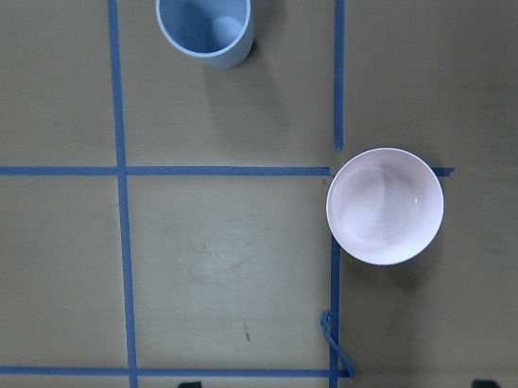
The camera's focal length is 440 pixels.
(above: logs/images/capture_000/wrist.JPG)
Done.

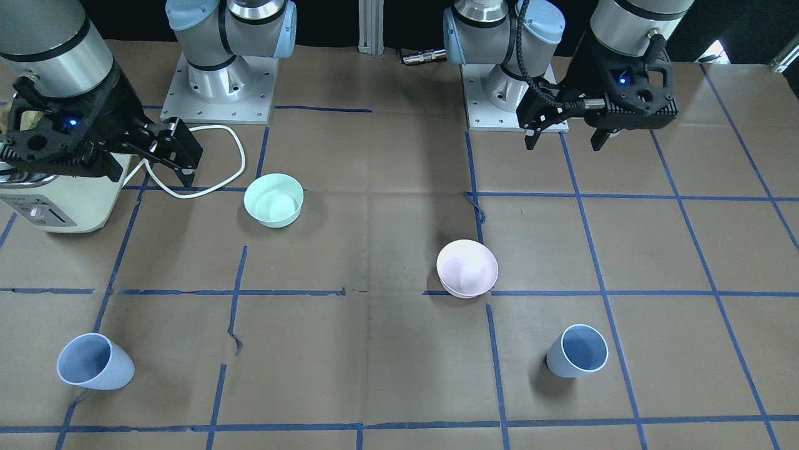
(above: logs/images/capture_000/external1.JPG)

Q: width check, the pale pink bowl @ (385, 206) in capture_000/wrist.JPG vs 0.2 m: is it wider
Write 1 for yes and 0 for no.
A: 0
